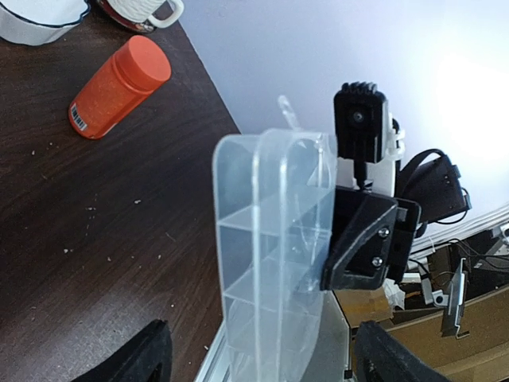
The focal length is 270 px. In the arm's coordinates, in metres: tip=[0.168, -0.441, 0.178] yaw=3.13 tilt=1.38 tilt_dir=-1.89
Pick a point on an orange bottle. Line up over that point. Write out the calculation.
Orange bottle: pixel (138, 68)
Spot straight below the gripper: (82, 345)
Offset right in the image ≈ -0.096 m (measured parallel to the ground, though from here the point appears right of the landing spot)
Offset up in the image ≈ 0.170 m
Image right, in the arm's axes = (cos(yaw), sin(yaw)) = (cos(3.13), sin(3.13)) = (-1.000, 0.012)
Image up, in the arm's axes = (-sin(yaw), cos(yaw)) = (-0.012, -1.000)
Move = offset right * image right + offset up * image up = -0.096 * (-1.000, 0.012) + 0.170 * (-0.012, -1.000) = (0.094, -0.171) m
New position = tip + move = (0.168, -0.441) + (0.094, -0.171) = (0.262, -0.612) m
Length of the move = sqrt(0.094^2 + (-0.171)^2) = 0.195 m
Lined up already (within 0.02 m)? 0.195 >= 0.02, so no
